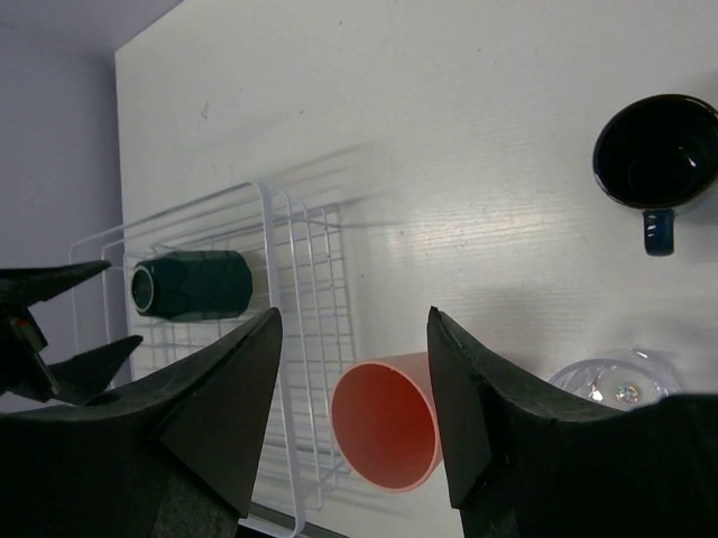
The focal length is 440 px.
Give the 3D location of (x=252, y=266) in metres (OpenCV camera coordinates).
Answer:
(-0.142, 0.000, 0.546)

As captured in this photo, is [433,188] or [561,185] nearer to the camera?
[561,185]

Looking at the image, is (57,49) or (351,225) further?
(57,49)

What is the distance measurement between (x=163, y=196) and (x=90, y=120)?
236 mm

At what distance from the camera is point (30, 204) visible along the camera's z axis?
67.6 centimetres

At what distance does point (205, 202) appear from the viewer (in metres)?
0.609

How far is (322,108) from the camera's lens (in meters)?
0.482

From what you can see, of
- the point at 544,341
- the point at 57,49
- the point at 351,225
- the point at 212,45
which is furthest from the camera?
the point at 57,49

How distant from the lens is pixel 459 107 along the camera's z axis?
15.32 inches

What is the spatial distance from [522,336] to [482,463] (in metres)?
0.308

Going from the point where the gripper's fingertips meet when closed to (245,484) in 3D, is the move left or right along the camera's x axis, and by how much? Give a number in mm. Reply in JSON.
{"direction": "left", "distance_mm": 25}

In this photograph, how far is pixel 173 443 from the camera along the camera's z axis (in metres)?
0.069

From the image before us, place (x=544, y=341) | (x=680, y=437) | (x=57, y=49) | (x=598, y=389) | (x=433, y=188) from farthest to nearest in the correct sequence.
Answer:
(x=57, y=49)
(x=433, y=188)
(x=544, y=341)
(x=598, y=389)
(x=680, y=437)

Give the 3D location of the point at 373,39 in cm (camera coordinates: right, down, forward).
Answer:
(0.5, -22.9, 44.2)

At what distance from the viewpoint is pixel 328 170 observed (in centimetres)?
47.9

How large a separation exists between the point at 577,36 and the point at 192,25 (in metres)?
0.526

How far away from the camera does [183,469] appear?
0.237 ft

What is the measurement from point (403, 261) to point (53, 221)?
60.7 cm

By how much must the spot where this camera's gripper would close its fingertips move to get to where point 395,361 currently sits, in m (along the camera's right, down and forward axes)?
(0.024, 0.045, 0.144)

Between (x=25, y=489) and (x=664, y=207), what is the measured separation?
0.925ft

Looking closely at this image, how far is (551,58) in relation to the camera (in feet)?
1.126

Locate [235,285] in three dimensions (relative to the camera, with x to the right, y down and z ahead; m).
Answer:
(-0.151, 0.021, 0.502)

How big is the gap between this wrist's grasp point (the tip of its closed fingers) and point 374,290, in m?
0.299

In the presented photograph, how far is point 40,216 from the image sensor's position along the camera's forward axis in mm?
685

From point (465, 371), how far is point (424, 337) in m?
0.329

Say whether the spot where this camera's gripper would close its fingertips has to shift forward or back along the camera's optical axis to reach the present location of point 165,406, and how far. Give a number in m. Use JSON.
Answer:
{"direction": "back", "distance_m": 0.079}

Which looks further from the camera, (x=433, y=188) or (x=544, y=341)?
(x=433, y=188)
